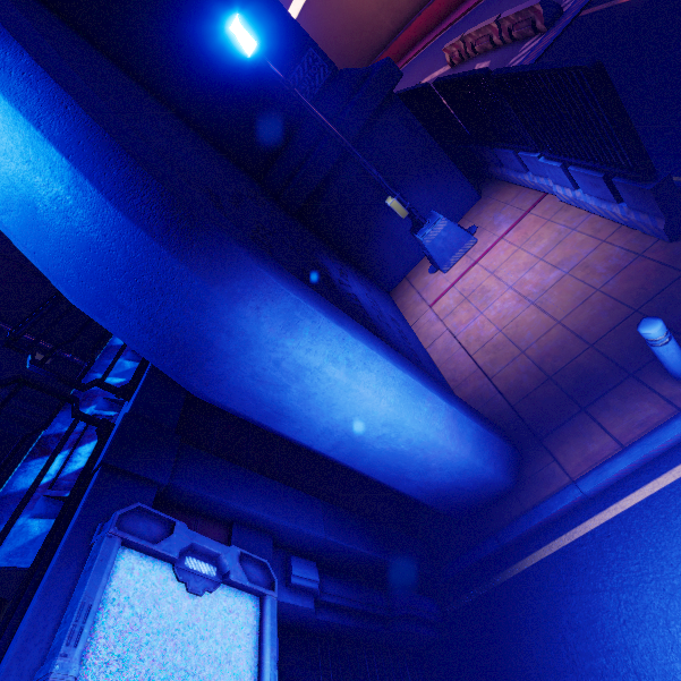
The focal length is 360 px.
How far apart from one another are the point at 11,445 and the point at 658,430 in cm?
1227

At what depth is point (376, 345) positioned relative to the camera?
161 inches

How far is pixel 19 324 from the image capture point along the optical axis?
3658 mm

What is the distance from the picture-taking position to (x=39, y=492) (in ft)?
11.0

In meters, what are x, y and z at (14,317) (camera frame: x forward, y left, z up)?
(7.88, 7.23, 0.50)

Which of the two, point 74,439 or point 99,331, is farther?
point 99,331

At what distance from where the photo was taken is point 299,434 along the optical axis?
3.87 meters

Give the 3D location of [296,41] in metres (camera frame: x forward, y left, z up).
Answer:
(7.50, 0.92, 6.19)

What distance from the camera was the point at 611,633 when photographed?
3.77 metres

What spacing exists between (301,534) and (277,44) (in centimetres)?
901

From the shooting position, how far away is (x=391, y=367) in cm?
397

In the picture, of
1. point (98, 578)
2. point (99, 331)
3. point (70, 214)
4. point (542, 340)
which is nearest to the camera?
point (98, 578)

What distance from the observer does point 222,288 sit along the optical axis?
308cm

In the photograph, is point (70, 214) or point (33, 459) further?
point (33, 459)

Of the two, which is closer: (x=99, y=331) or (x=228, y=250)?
(x=228, y=250)

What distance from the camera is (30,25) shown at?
12.3 ft

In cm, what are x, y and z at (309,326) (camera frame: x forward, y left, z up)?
(343, 29, 13)

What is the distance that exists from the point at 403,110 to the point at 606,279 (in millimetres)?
5531

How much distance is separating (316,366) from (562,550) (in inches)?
151

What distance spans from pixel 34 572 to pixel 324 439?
2501 mm

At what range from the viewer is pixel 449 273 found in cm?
875

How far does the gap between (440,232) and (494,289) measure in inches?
78.9

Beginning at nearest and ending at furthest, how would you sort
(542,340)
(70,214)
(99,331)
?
(70,214) < (542,340) < (99,331)
